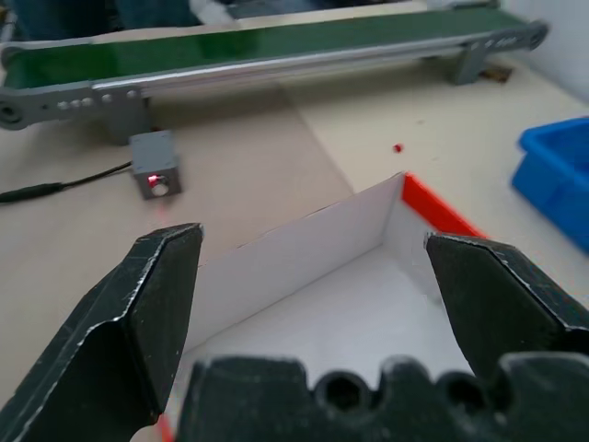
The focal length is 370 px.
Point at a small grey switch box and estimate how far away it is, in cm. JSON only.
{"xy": [156, 174], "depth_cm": 32.6}
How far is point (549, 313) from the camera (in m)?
0.06
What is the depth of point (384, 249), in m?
0.31
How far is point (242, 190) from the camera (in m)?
0.36
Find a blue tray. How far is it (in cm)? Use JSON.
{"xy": [550, 177], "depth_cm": 33.1}
